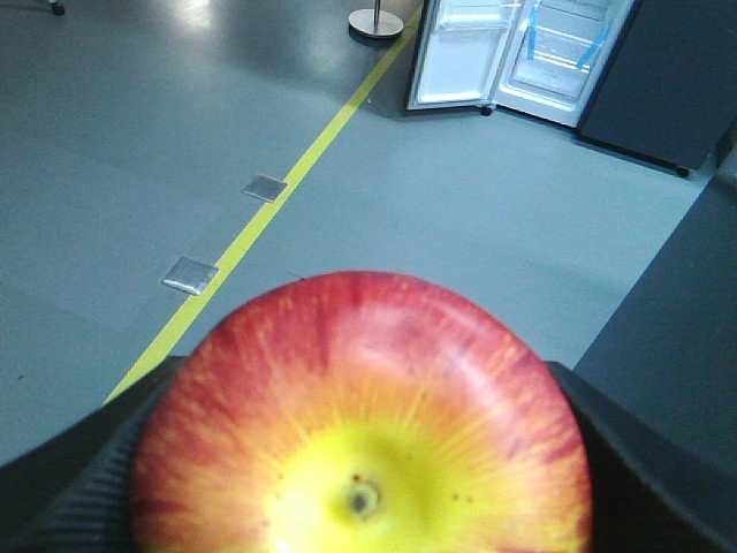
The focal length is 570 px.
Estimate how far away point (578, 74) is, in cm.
229.0
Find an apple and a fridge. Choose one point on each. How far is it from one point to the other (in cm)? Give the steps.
Apple: pixel (363, 426), depth ≈ 8.6 cm
Fridge: pixel (559, 52), depth ≈ 226.1 cm
Difference in the image plane ≈ 114.0 cm
Depth difference = 226.1 - 8.6 = 217.5 cm
Total distance = sqrt(difference in the image plane^2 + depth difference^2) = sqrt(114.0^2 + 217.5^2) = 245.6 cm
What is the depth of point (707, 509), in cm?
7.1
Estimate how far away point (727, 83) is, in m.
2.01
